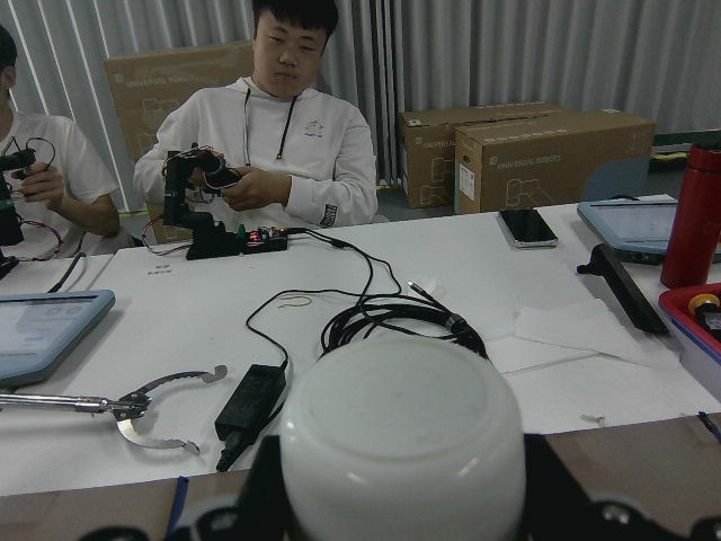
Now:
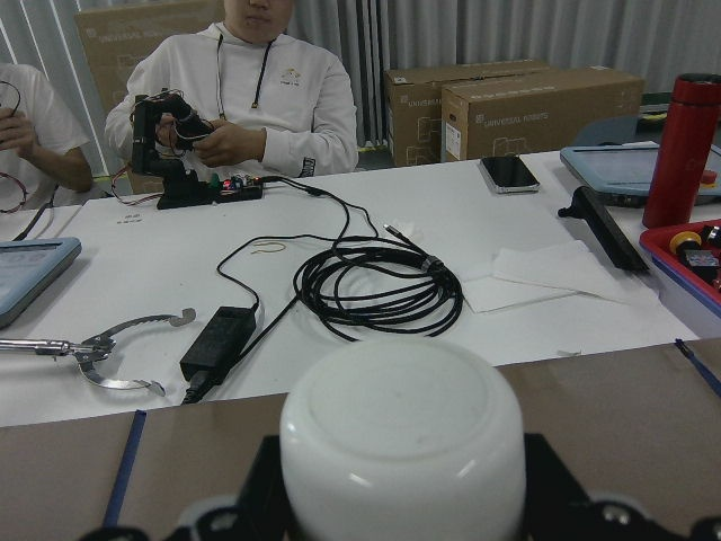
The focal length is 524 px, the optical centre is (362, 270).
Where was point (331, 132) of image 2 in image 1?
[352, 181]
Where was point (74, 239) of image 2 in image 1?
[109, 292]
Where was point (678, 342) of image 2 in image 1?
[702, 414]
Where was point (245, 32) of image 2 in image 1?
[272, 87]
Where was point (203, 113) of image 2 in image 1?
[230, 162]
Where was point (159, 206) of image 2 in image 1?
[188, 257]
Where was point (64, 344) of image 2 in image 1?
[103, 401]
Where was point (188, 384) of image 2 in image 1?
[223, 445]
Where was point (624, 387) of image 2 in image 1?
[650, 461]
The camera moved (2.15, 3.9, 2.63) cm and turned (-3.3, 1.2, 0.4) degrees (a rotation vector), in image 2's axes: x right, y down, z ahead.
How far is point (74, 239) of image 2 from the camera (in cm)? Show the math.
In image 1: (109, 292)
Lens distortion: small
With the camera's turn undone = (109, 292) rotated by (3.3, -1.2, -0.4) degrees = (96, 264)
Parallax in y = 264 - 239 = 25 px
Pixels from centre = 264 - 270 = -6 px
Depth = (focal length * move down - pixels from centre * move ahead) / parallax = (524 * 3.9 - (-6) * 2.63) / 25 = (2043.6 - (-15.78)) / 25 = 2059.38 / 25 = 82.4 cm
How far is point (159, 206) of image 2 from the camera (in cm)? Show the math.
In image 1: (188, 257)
Lens distortion: small
With the camera's turn undone = (188, 257) rotated by (3.3, -1.2, -0.4) degrees = (175, 228)
Parallax in y = 228 - 206 = 22 px
Pixels from centre = 228 - 270 = -42 px
Depth = (focal length * move down - pixels from centre * move ahead) / parallax = (524 * 3.9 - (-42) * 2.63) / 22 = (2043.6 - (-110.46)) / 22 = 2154.06 / 22 = 97.9 cm
